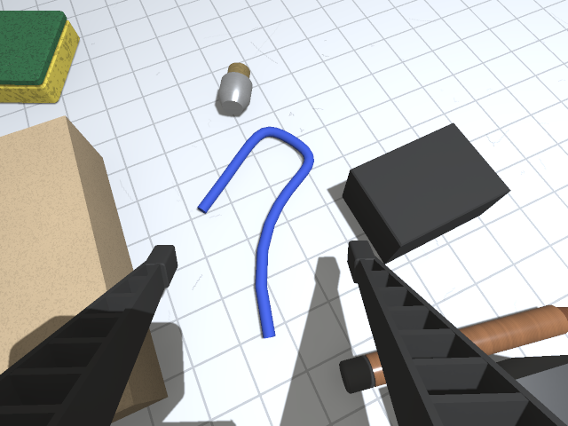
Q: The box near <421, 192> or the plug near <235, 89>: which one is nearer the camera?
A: the box
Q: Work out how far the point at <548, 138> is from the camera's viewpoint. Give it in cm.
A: 23.7 cm
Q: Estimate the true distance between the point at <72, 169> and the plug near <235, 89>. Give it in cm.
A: 10.7 cm
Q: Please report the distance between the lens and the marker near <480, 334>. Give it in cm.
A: 17.6 cm
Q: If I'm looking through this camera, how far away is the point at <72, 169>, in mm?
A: 181 mm
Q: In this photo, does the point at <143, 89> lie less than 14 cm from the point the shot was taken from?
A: no
